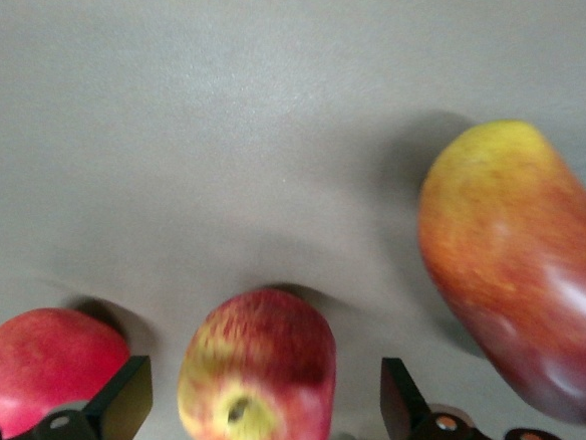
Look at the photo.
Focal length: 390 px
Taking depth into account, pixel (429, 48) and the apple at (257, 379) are 6.0 inches apart.
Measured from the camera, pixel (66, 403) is 6.9 inches away.
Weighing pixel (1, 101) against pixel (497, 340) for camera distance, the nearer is pixel (497, 340).
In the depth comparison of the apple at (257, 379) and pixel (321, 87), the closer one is the apple at (257, 379).
